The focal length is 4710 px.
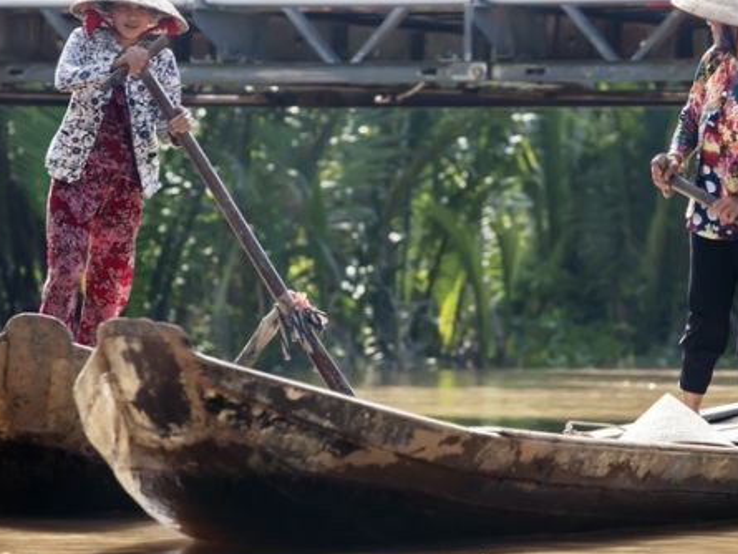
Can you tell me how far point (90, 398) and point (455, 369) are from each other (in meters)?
33.6

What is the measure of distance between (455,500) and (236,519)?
0.63 metres

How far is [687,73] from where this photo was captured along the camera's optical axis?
24.9m

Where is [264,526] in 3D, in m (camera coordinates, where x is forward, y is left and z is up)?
(12.45, 0.28, -0.66)

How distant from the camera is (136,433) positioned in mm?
11871

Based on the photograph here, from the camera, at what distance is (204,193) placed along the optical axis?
137ft

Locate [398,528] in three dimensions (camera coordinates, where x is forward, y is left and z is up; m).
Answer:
(12.70, -0.08, -0.68)

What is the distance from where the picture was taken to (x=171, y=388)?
38.4 ft

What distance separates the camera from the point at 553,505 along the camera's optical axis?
13141mm

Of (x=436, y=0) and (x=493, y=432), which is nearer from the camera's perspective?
(x=493, y=432)

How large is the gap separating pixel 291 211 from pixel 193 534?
29.1 m

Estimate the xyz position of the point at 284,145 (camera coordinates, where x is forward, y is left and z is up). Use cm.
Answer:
(4189, 75, 117)

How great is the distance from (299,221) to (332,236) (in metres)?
3.04

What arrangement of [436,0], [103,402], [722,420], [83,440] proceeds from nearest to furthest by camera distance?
[103,402] → [83,440] → [722,420] → [436,0]

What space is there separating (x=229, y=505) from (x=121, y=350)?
0.77 metres

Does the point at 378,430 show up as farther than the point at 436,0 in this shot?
No

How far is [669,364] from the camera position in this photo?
47.3 metres

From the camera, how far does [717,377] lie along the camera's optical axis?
3907 centimetres

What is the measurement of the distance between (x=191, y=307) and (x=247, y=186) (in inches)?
156

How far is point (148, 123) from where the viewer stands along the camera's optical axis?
15448 mm

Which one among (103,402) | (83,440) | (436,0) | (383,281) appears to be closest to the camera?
(103,402)

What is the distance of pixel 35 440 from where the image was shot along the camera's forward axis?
14093 mm

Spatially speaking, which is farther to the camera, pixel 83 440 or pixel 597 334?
pixel 597 334
